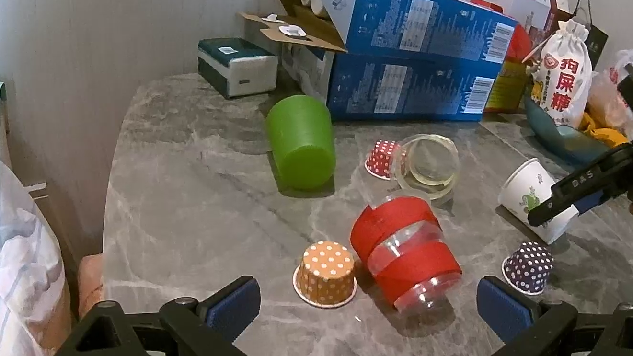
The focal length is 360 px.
Name the side of the purple dotted baking cup at 528,268 where the green cup at 299,129 is, left or right.
[1] left
[2] right
Answer: 1
If every pixel's y is replaced by the image height minus y, which side of the green cup at 299,129 does the white paper cup at 528,188 land on, right or left?
[1] left
[2] right
Answer: 2
Picture a shutter sliding up over the image from the bottom. Which gets covered first: the white paper cup at 528,188 or the green cup at 299,129?
[1] the white paper cup
[2] the green cup
Answer: 1
After mirroring the image left-to-right, which would appear higher, the purple dotted baking cup at 528,268 or the white paper cup at 528,188?
[1] the white paper cup
[2] the purple dotted baking cup
Answer: 1
